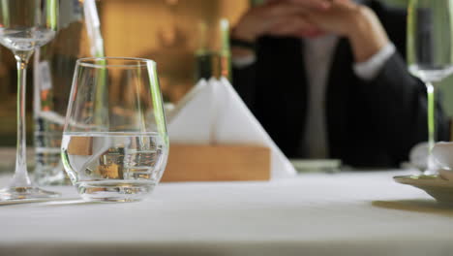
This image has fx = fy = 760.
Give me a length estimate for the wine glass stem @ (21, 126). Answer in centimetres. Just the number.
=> 10.0
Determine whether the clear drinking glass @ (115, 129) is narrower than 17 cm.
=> Yes.
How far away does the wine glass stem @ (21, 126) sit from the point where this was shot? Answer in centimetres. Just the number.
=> 56.5
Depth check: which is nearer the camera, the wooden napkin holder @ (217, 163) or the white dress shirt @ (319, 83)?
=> wooden napkin holder
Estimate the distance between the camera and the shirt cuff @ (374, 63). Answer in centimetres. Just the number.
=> 129.6
